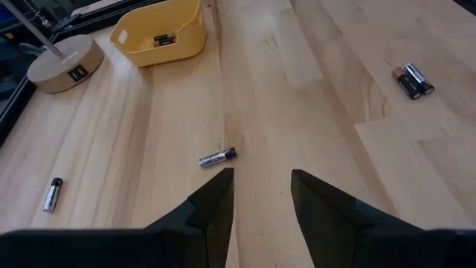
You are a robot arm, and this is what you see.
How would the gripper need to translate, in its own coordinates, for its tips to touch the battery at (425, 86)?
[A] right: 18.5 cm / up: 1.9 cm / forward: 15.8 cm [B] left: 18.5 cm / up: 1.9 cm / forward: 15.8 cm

[A] right: 18.5 cm / up: 1.9 cm / forward: 15.8 cm

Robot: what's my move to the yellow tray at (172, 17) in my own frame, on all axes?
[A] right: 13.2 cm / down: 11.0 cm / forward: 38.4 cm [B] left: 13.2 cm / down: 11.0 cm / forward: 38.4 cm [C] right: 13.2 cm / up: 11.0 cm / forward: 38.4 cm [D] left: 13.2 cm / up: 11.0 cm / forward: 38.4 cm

[D] left: 13.2 cm / up: 11.0 cm / forward: 38.4 cm

